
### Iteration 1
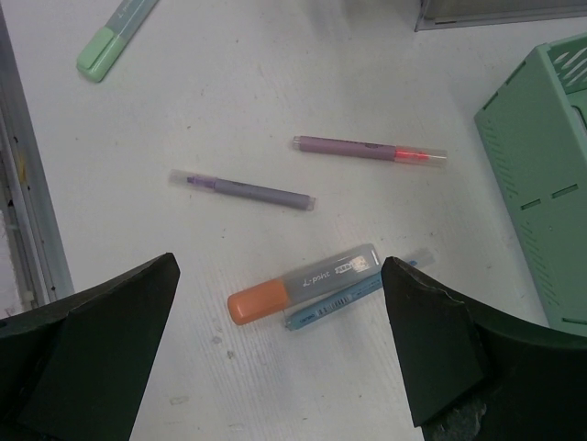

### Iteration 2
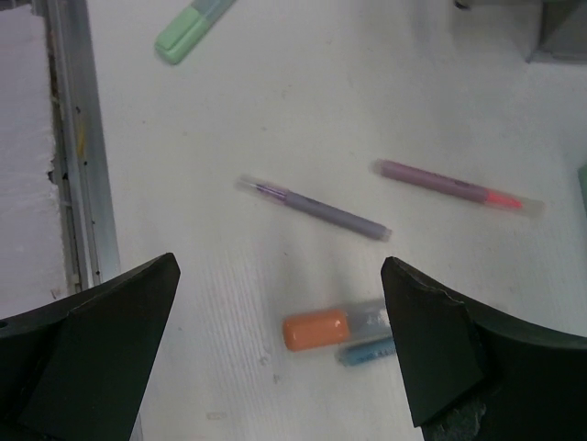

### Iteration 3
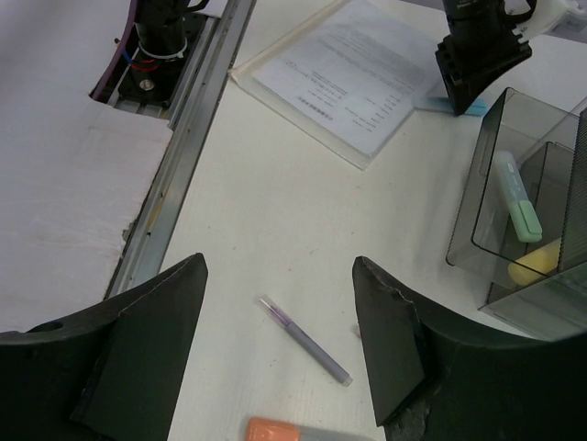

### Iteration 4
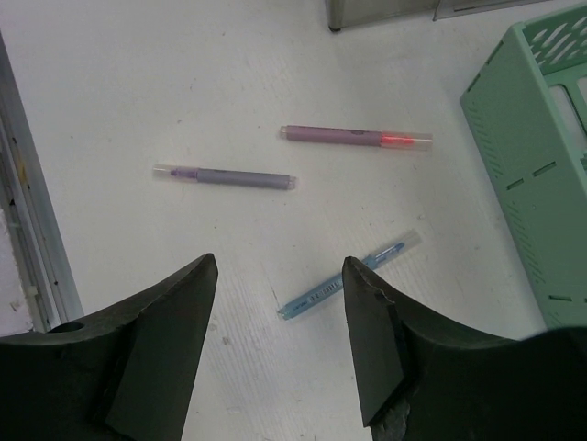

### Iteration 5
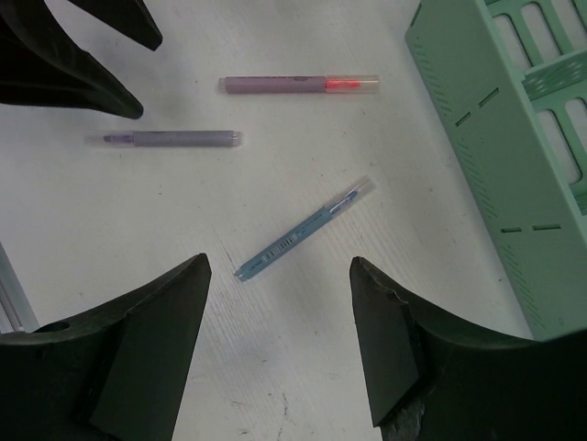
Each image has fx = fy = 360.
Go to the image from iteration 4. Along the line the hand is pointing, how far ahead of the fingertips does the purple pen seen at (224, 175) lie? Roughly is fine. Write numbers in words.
one hundred thirty-six millimetres
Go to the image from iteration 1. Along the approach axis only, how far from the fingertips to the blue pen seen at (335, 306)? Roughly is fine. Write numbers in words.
forty millimetres
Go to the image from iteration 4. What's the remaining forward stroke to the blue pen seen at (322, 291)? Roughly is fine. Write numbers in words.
fifty-one millimetres
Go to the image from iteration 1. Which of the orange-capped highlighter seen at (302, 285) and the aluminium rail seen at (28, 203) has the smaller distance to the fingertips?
the orange-capped highlighter
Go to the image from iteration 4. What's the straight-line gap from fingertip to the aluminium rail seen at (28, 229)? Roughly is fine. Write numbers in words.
two hundred ninety-three millimetres
